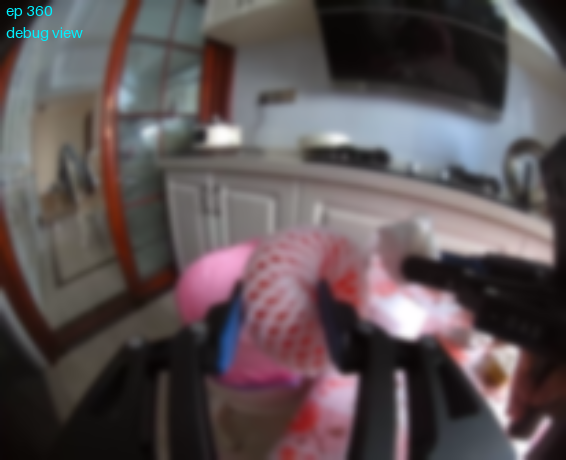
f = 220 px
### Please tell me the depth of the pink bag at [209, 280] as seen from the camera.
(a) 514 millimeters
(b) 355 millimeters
b

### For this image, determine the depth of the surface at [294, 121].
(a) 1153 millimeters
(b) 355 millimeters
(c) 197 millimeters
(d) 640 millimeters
a

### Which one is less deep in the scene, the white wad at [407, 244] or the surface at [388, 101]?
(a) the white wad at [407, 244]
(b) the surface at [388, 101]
a

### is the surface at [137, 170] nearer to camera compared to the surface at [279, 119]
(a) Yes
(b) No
a

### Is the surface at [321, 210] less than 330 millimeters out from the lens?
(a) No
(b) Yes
a

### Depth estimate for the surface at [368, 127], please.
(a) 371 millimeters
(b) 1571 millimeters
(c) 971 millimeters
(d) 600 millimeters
c

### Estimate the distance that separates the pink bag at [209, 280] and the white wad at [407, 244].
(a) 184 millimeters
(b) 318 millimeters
b

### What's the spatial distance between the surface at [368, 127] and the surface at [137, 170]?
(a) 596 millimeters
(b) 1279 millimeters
b

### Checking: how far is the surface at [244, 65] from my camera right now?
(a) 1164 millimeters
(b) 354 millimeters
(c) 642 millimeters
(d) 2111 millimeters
a

